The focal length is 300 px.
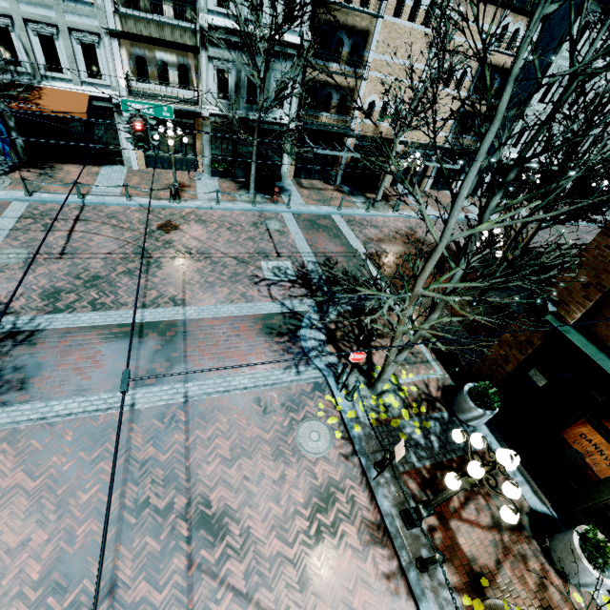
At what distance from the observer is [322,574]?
6.19m

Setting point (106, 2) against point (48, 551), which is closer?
point (48, 551)

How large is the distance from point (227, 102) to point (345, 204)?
29.5 feet

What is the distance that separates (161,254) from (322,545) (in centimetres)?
1156

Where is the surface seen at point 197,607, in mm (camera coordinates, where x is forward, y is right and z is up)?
(5523, -1942, -5480)

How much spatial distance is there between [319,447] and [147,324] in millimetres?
6647

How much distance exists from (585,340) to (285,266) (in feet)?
33.9

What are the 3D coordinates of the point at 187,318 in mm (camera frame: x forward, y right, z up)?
(10461, -4037, -474)

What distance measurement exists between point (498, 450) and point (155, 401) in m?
7.79

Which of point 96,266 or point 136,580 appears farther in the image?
point 96,266

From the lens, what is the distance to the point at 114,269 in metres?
11.6

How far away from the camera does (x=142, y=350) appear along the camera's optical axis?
923 cm

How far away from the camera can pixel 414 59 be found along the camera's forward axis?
18.5 meters

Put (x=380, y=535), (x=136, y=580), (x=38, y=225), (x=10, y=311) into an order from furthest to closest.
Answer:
(x=38, y=225) → (x=10, y=311) → (x=380, y=535) → (x=136, y=580)

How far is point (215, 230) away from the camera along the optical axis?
15.0 m

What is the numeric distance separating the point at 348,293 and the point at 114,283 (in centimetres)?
904

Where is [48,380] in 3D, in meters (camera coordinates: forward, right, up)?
(8.02, -6.75, -1.99)

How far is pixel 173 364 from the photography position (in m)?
9.06

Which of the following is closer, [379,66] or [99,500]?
[99,500]

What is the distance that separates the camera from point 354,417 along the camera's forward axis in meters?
8.73

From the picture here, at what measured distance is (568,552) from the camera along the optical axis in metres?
6.62

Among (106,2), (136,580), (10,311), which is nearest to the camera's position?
(136,580)

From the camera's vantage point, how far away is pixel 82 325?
9477mm
